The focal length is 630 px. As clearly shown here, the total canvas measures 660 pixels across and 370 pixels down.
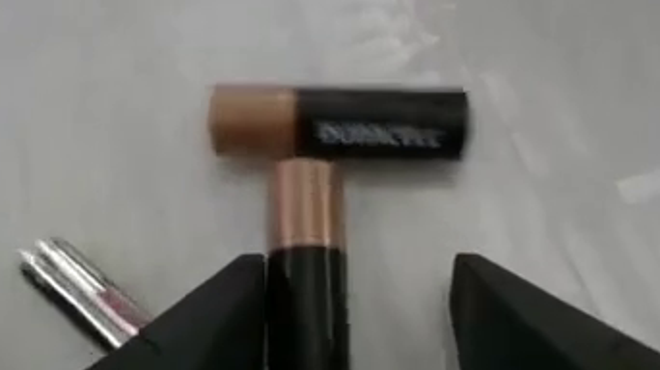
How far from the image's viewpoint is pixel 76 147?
0.13 m

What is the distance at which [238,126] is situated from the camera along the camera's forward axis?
0.12 m

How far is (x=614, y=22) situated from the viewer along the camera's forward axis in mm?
137

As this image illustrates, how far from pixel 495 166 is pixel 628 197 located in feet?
0.08

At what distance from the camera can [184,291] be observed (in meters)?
0.12

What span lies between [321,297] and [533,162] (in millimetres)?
54

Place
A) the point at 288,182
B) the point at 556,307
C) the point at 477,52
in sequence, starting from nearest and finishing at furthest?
the point at 556,307
the point at 288,182
the point at 477,52

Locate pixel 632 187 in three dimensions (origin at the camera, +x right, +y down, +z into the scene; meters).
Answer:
(0.058, 0.001, 0.122)

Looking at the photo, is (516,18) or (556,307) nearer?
(556,307)

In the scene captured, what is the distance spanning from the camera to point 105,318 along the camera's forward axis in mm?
108

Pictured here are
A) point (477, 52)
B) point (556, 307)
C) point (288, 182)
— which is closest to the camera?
point (556, 307)

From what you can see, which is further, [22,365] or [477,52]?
[477,52]

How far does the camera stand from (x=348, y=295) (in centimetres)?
10.6

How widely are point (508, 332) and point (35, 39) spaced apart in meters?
0.12

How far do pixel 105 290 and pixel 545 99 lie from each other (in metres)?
0.10

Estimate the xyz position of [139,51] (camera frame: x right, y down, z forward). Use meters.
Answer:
(-0.044, -0.031, 0.140)

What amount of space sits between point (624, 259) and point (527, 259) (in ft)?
0.06

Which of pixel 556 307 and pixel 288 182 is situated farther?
pixel 288 182

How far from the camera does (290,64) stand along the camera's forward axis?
136 mm

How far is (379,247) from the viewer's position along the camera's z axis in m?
0.12

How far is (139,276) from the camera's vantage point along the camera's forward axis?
0.390 ft

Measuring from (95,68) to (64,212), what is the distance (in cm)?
3.5

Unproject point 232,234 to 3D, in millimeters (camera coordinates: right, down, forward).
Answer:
(-19, 10, 121)
